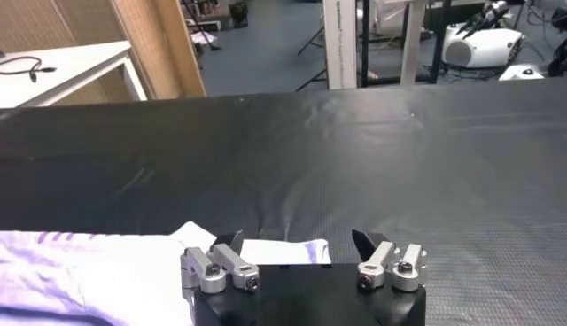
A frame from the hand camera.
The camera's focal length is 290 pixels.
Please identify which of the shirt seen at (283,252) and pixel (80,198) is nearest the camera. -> The shirt seen at (283,252)
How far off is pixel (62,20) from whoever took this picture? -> 188.7 centimetres
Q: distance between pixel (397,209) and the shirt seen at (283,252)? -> 11.8 centimetres
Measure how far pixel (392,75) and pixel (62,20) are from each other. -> 242.0 centimetres
